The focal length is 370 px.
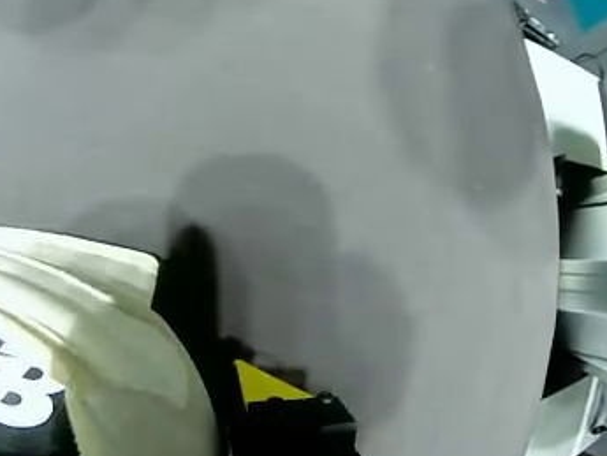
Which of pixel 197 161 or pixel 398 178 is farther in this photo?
pixel 398 178

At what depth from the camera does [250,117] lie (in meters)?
0.159

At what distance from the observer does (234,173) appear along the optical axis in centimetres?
15.6

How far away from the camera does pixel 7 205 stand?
126 mm

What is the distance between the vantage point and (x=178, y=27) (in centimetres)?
15.2

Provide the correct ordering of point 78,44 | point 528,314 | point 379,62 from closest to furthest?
point 78,44 → point 379,62 → point 528,314

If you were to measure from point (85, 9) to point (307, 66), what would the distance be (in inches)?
4.56

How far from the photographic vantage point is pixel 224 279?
152 millimetres

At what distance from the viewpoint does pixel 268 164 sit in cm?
16.0

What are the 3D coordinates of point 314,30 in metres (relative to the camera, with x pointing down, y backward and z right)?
(-0.099, -0.170, 0.010)

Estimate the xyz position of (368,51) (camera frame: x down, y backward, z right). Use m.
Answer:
(-0.090, -0.178, 0.038)

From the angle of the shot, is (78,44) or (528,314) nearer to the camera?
(78,44)

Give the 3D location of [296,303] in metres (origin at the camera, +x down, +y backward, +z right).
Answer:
(0.033, -0.160, -0.003)

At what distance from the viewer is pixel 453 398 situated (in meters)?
0.183

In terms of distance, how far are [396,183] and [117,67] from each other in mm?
142

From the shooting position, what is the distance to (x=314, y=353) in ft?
0.530

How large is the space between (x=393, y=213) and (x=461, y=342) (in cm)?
8.2

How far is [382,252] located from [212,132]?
0.094m

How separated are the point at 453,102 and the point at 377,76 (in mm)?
49

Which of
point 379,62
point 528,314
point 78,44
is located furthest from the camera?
point 528,314

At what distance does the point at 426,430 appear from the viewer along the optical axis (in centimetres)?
17.8

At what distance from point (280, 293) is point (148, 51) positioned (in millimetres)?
125
